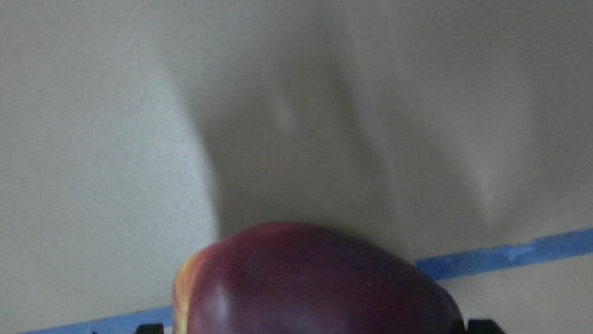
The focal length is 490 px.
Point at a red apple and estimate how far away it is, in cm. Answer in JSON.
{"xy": [301, 316], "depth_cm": 14.3}
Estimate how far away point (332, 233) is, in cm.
16.3
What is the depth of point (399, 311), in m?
0.148
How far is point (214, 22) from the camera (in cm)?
14.2
